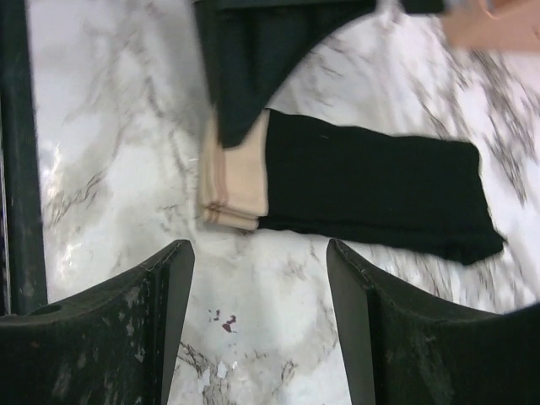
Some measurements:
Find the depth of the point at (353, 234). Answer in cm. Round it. 23
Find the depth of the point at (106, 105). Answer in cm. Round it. 21
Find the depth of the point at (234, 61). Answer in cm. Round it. 18
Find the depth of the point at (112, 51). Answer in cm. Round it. 22
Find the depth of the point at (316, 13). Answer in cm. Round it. 18
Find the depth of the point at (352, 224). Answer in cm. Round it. 23
